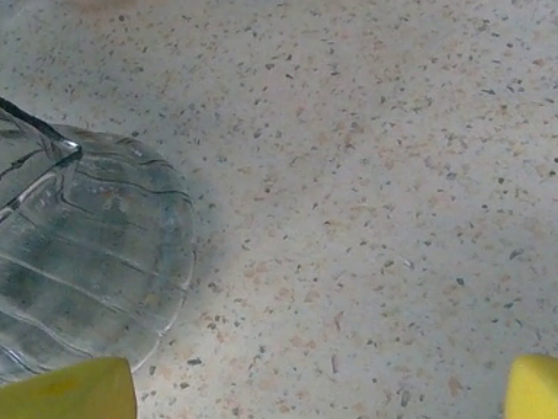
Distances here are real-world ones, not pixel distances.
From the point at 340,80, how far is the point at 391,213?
0.07 meters

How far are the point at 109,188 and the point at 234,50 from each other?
0.10m

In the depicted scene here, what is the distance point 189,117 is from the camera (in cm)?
26.3

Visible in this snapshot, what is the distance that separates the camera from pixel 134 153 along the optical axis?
0.23 metres

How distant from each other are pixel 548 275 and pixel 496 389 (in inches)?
1.63

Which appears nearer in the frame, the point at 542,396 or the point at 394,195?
the point at 542,396

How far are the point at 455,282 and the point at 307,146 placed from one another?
0.268ft

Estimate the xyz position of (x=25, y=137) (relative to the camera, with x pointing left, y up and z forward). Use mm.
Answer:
(71, 20, 163)

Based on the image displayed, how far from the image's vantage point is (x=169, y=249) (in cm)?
21.4

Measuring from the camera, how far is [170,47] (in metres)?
0.28

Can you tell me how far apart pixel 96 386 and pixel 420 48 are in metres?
0.20

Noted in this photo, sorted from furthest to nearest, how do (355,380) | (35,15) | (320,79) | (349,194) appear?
1. (35,15)
2. (320,79)
3. (349,194)
4. (355,380)

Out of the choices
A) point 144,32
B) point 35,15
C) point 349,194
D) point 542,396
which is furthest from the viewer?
point 35,15

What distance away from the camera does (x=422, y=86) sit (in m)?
0.23

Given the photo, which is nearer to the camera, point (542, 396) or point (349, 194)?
point (542, 396)

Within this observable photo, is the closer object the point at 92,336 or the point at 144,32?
the point at 92,336

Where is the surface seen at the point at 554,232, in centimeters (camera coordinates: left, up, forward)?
(-9.5, -0.8, 19.2)

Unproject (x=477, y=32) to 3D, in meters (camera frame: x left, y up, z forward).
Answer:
(-0.082, 0.073, 0.227)

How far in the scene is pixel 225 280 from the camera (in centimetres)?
22.8

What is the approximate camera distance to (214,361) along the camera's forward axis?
0.717ft

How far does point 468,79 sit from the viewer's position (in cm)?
22.2

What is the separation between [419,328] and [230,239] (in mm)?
83

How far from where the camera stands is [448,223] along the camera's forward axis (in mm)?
206
